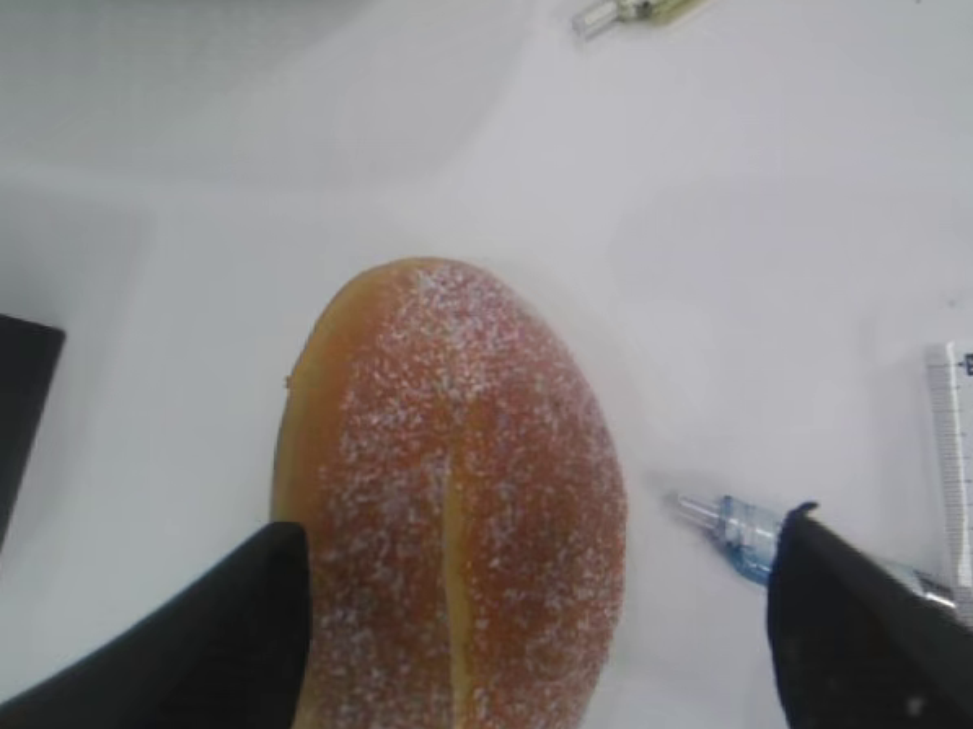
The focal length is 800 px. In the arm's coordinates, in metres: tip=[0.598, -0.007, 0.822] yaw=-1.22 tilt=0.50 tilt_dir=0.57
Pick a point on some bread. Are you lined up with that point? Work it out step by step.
Bread: pixel (458, 524)
Where the gripper would land: (544, 564)
Offset right in the image ≈ -0.012 m
Offset up in the image ≈ 0.007 m
Image right, in the arm's axes = (cos(yaw), sin(yaw)) = (cos(-1.22), sin(-1.22)) = (0.344, -0.939)
Image up, in the arm's axes = (-sin(yaw), cos(yaw)) = (0.939, 0.344)
Move = offset right × image right + offset up × image up = -0.012 × (0.344, -0.939) + 0.007 × (0.939, 0.344) = (0.002, 0.014) m
Target = tip + move = (0.598, -0.007) + (0.002, 0.014) = (0.600, 0.007) m
Distance to move = √(0.002² + 0.014²) = 0.014 m
Lined up (within 0.02 m)? 0.014 < 0.02, so yes
